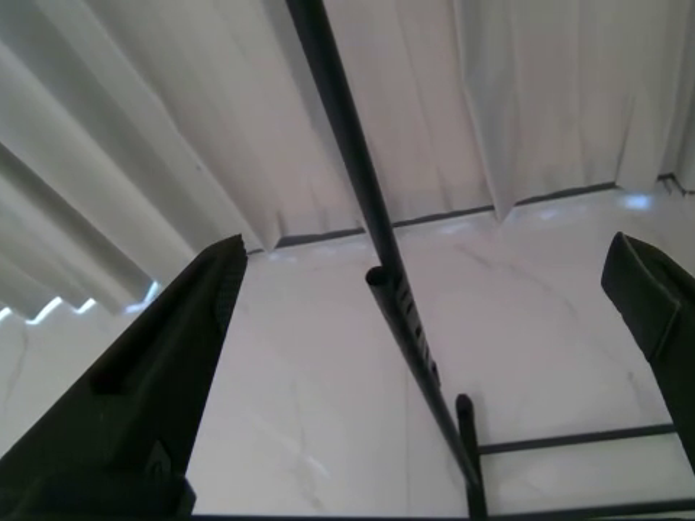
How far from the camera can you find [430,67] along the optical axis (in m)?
1.040

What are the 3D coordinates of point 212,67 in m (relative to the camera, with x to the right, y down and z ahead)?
(-0.297, -0.429, 1.067)

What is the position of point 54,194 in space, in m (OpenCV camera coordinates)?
(-0.787, -0.178, 1.330)

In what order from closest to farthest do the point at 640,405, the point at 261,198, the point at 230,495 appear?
the point at 640,405 → the point at 230,495 → the point at 261,198

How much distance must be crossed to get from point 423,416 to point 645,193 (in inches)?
34.47

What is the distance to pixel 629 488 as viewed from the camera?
86.2cm

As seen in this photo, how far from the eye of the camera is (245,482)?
1.122 metres

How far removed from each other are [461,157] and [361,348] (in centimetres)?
57.9

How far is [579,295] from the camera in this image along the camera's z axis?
1138 mm

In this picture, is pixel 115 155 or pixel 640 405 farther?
pixel 115 155

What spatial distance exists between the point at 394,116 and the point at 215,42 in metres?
0.433

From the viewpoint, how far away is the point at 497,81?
1.060 metres

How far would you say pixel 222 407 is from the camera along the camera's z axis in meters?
1.261

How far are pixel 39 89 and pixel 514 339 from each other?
120.4 centimetres

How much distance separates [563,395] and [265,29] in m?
1.014

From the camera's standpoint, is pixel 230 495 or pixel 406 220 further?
pixel 406 220

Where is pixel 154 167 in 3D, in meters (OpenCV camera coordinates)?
(-0.507, -0.247, 1.286)

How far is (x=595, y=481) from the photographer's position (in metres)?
0.887

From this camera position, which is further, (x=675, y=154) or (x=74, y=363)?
(x=74, y=363)

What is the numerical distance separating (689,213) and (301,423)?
115.5cm

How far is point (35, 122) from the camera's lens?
1139mm

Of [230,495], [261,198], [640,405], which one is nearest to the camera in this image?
[640,405]

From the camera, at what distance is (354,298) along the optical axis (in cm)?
134.5
